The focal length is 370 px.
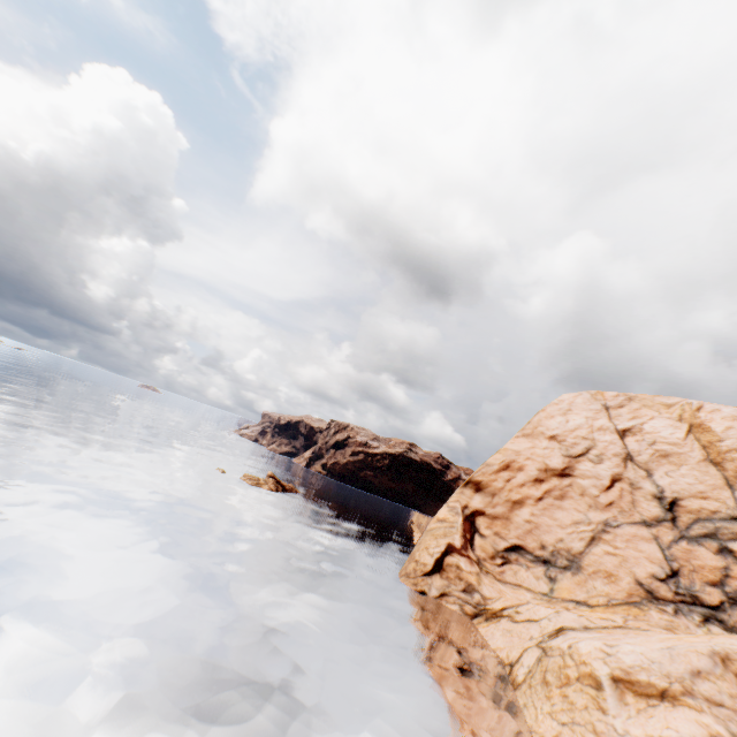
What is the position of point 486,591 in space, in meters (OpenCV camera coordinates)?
(10.54, 19.90, 32.91)

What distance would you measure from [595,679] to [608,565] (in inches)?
784

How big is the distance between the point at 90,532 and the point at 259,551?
11674 millimetres

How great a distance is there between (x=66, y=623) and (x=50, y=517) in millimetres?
11418

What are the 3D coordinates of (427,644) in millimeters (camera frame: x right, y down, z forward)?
(3769, 17530, 23422)

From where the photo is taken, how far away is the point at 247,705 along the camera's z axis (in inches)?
539

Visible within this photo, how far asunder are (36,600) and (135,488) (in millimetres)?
20351

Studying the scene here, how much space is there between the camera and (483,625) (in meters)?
28.8

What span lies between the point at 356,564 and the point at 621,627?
2044cm

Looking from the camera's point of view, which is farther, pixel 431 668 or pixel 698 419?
pixel 698 419

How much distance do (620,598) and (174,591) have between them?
3438cm

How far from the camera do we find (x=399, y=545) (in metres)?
47.9

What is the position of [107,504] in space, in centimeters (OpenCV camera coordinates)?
(-1993, 1043, 2816)

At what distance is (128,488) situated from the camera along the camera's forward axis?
33.5 meters

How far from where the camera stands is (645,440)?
1614 inches

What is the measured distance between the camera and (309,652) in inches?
719

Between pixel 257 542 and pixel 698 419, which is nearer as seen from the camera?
pixel 257 542

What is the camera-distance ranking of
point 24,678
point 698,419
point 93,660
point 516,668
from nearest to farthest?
point 24,678 → point 93,660 → point 516,668 → point 698,419

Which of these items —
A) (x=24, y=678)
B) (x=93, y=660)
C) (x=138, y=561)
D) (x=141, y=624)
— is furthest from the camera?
(x=138, y=561)

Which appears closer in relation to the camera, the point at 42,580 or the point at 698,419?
the point at 42,580

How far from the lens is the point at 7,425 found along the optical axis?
4088cm

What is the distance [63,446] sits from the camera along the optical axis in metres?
40.5

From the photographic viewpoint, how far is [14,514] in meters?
21.9
